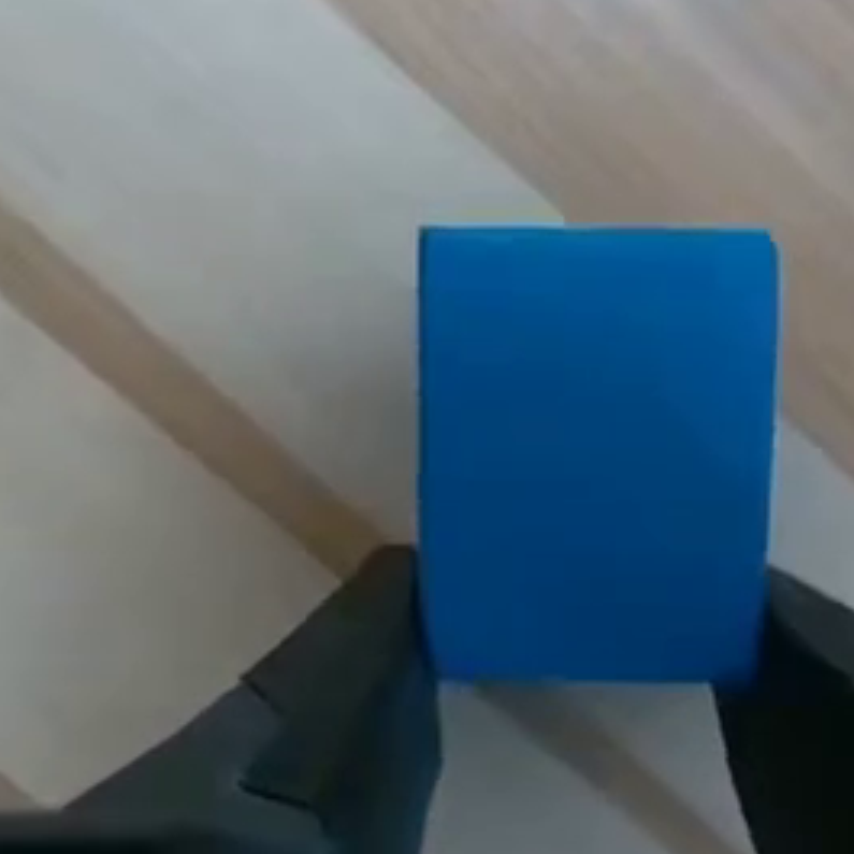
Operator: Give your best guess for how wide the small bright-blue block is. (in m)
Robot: 0.027 meters.
